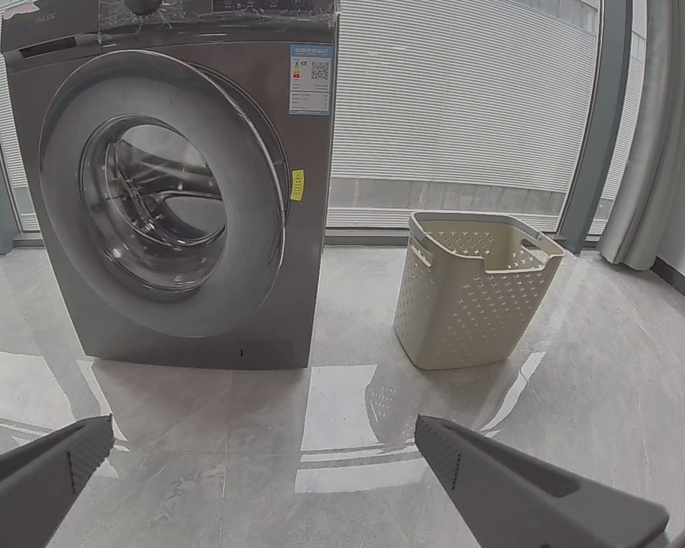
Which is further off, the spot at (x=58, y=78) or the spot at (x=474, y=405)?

spot at (x=474, y=405)

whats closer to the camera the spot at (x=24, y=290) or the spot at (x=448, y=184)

spot at (x=24, y=290)

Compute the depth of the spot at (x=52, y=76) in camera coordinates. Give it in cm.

33.5

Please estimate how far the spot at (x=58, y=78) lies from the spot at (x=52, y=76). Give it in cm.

1.4

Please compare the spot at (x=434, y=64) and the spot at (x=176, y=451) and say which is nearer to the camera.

spot at (x=176, y=451)

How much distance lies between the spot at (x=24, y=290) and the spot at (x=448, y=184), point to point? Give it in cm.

182.8

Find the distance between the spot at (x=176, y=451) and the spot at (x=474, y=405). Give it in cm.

69.7

